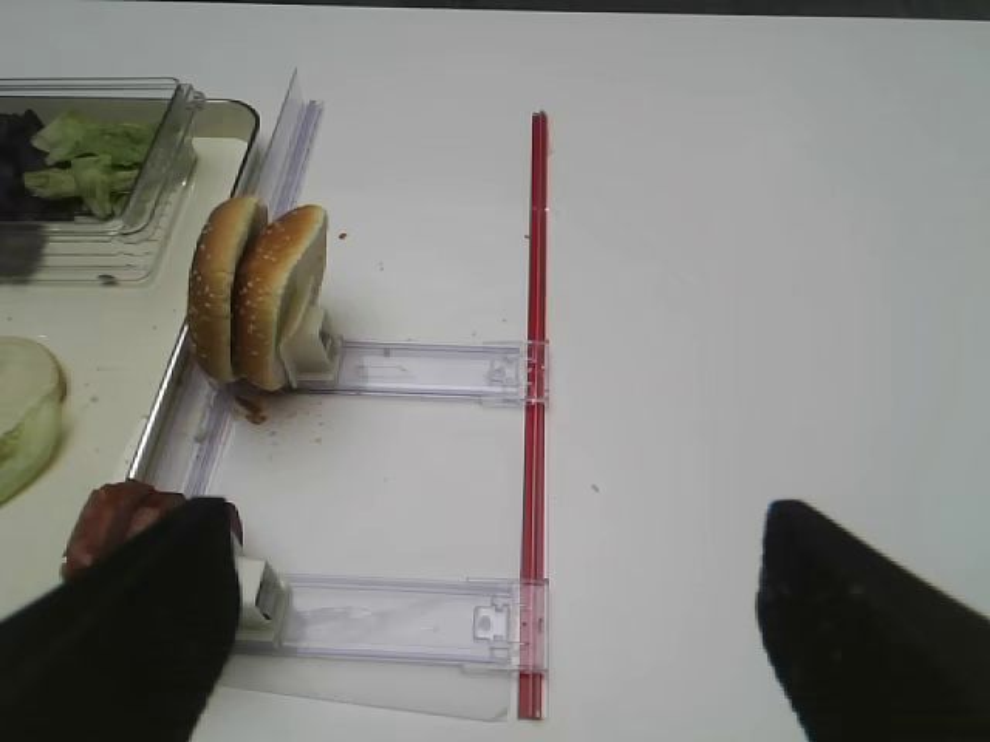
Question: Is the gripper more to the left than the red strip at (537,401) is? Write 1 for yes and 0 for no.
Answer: 1

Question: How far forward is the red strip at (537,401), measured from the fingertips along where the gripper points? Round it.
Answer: 26 cm

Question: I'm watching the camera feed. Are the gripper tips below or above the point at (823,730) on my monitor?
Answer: above

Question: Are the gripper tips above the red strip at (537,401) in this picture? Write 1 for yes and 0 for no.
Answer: 0

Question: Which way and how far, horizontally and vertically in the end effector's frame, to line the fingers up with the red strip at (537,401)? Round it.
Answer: right by 2 cm; down by 10 cm

